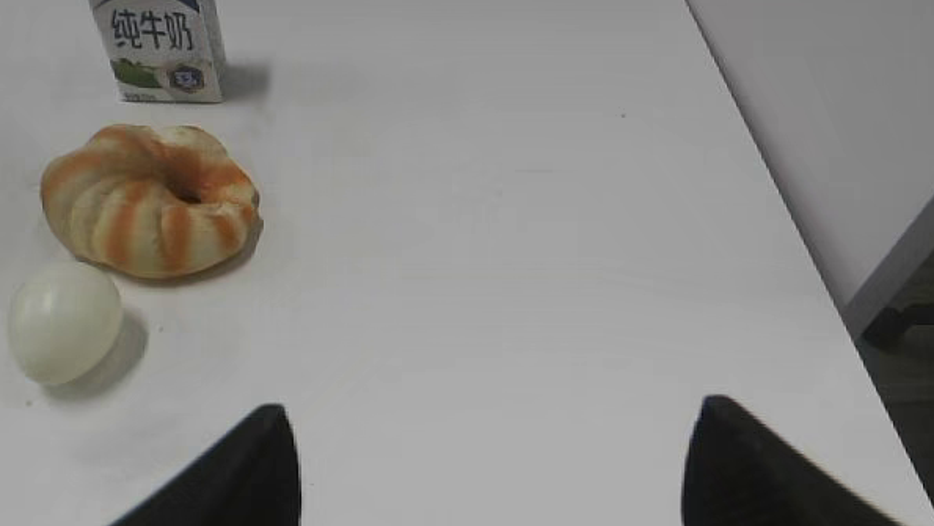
To get my fingers lined up with the bun, which way and how far do I move sideways?
Options: 7 inches right | 7 inches left
7 inches left
Is it a move to the right to line the TCP up with the egg?
Options: No | Yes
No
How far must the jaws travel forward to reach the level of the bun?
Options: 7 inches | 12 inches | 4 inches | 20 inches
12 inches
Along the approach direction, how far must the gripper still advance to reach the egg?
Options: 4 inches | 9 inches | 2 inches
9 inches
